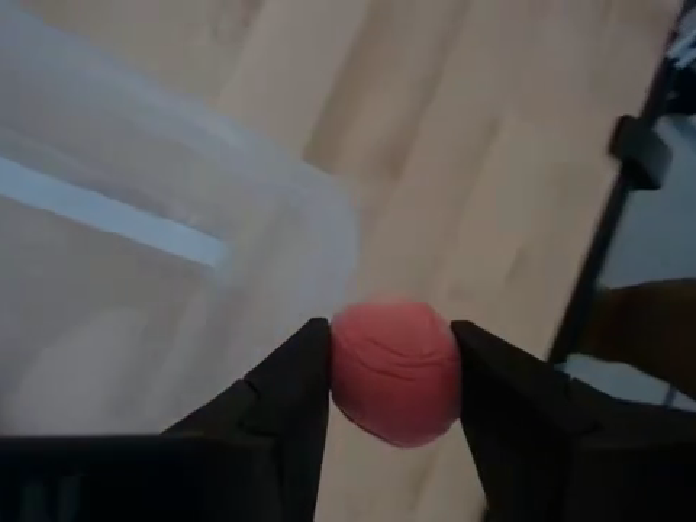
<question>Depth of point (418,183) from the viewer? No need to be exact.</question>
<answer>About 24 cm</answer>
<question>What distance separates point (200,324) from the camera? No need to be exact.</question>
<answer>About 20 cm</answer>
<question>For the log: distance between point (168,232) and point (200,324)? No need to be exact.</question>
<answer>About 4 cm</answer>
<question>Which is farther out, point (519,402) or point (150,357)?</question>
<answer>Point (150,357)</answer>
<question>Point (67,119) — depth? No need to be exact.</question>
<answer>About 17 cm</answer>
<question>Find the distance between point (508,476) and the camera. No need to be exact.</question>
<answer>About 8 cm</answer>
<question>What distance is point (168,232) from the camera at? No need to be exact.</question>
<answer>About 19 cm</answer>
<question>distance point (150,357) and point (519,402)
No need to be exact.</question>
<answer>About 16 cm</answer>
